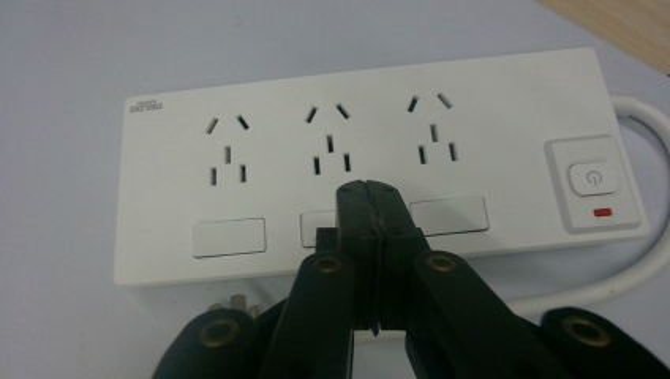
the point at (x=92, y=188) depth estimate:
17.6 centimetres
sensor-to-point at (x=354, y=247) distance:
7.7 centimetres
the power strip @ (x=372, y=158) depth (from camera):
14.4 centimetres
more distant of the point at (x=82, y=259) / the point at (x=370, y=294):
the point at (x=82, y=259)
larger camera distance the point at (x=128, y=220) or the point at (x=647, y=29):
the point at (x=647, y=29)
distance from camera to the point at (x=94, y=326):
15.8 centimetres
